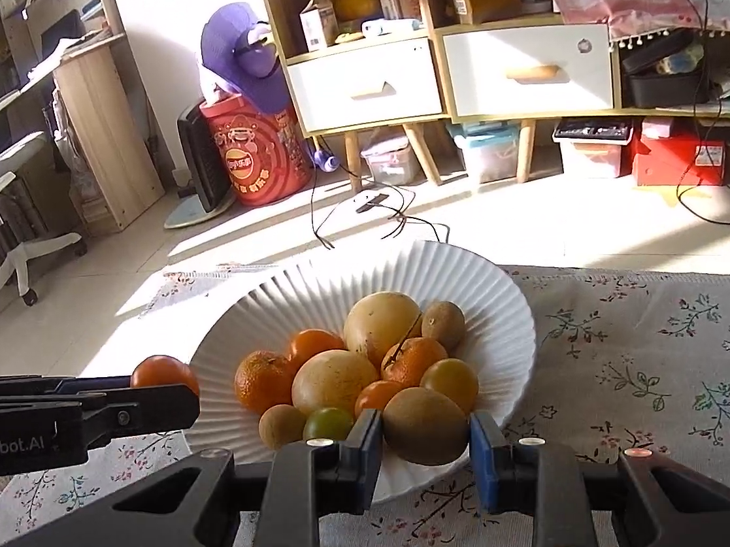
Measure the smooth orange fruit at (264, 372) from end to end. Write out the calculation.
True size ~ 3.4 cm
Edges: (259, 413), (268, 351)
Apparent size = sqrt((268 - 259)**2 + (413 - 351)**2) = 63 px
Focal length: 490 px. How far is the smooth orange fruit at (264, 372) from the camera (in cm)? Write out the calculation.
Distance from the camera = focal length * true size / apparent size = 490 * 3.4 / 63 = 26.4 cm
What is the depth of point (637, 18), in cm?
77.4
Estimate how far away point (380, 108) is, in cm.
104.6
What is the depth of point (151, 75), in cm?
137.4
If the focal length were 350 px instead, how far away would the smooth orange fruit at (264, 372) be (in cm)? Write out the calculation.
Distance from the camera = focal length * true size / apparent size = 350 * 3.4 / 63 = 18.9 cm
